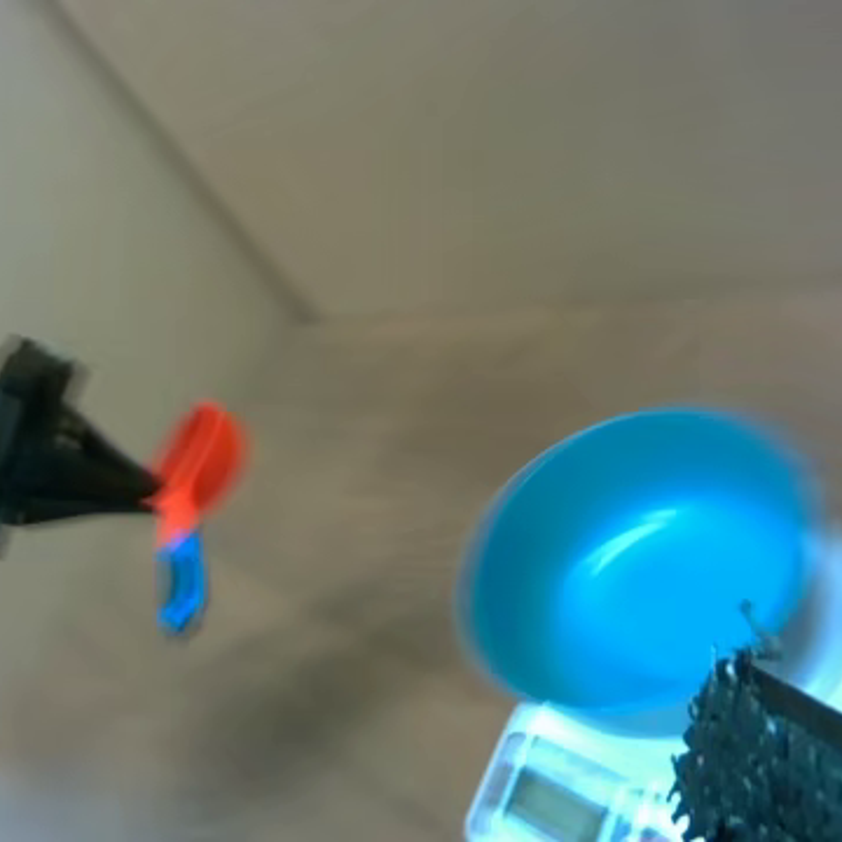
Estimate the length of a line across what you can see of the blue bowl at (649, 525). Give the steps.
True size ≈ 16.7 cm
Opposite edges: (489, 672), (783, 448)
Apparent size = sqrt((783 - 489)^2 + (672 - 448)^2) = 370 px
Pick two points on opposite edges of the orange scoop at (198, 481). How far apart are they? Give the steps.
True size ≈ 4.1 cm
Opposite edges: (159, 460), (223, 494)
Apparent size = sqrt((223 - 159)^2 + (494 - 460)^2) = 72 px
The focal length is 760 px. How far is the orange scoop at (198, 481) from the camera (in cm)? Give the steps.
Depth = focal length * true size / apparent size = 760 * 4.1 / 72 = 43.3 cm
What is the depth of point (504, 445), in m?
0.63
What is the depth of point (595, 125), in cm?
55.4
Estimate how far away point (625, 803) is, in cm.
35.4
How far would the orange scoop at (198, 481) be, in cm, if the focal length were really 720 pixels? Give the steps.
Depth = focal length * true size / apparent size = 720 * 4.1 / 72 = 41.0 cm
